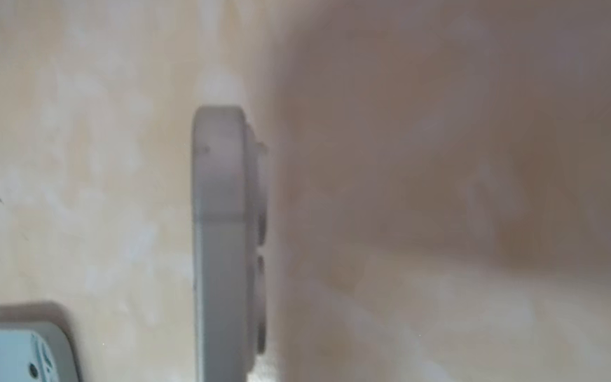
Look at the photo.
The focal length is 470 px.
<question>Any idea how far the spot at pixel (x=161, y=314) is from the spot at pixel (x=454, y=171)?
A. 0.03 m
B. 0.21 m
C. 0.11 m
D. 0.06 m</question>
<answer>C.</answer>
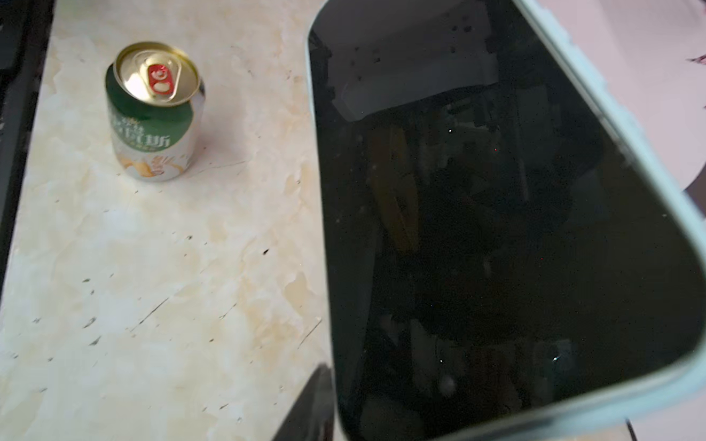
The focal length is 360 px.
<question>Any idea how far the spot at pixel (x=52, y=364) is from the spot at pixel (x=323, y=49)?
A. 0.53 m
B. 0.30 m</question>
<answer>B.</answer>
